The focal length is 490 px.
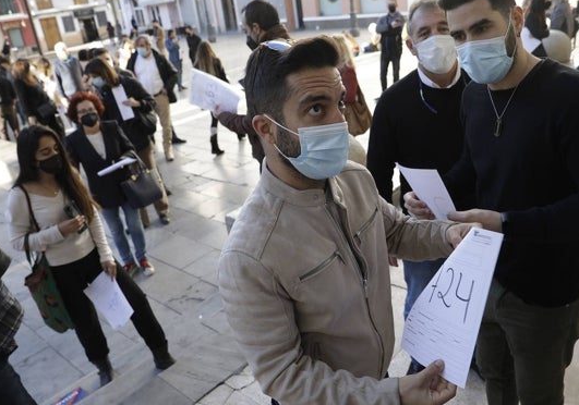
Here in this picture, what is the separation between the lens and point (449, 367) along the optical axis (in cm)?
132

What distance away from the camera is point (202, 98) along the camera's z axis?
4205 mm

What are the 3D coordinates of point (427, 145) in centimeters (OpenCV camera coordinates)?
(75, -31, 267)

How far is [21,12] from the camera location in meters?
45.1

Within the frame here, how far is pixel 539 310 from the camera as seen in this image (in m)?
1.82

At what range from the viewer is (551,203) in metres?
1.75

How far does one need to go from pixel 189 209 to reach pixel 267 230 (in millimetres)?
5642

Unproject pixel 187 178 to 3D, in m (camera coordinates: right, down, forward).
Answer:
(-1.64, -0.39, 7.97)

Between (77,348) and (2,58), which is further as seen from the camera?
(2,58)

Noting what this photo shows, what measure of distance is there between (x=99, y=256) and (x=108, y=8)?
54814 mm

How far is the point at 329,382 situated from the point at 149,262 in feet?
15.1

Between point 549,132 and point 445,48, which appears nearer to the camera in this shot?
point 549,132

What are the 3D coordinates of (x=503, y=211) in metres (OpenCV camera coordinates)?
(0.80, 0.03, 1.84)

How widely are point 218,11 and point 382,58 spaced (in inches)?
1218

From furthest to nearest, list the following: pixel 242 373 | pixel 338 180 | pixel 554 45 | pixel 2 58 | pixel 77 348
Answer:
1. pixel 2 58
2. pixel 554 45
3. pixel 77 348
4. pixel 242 373
5. pixel 338 180

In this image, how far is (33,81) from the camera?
8137 millimetres

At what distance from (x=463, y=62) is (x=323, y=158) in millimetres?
804

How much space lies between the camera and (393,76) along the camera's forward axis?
11.8 metres

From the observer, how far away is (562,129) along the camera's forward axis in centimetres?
161

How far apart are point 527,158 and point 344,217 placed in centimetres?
72

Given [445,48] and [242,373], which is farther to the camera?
[242,373]

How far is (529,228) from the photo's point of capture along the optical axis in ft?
5.32

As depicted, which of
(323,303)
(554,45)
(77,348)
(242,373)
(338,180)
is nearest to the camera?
(323,303)
